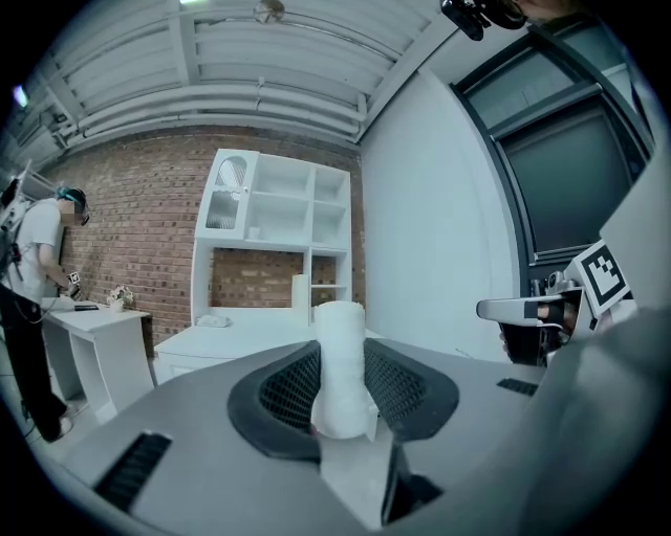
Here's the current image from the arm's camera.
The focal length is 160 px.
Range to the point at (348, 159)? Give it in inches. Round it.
61
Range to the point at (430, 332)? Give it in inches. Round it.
33
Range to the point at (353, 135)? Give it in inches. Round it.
54
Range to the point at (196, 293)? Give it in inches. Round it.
29
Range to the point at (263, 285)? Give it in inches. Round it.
44
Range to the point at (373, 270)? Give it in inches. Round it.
55
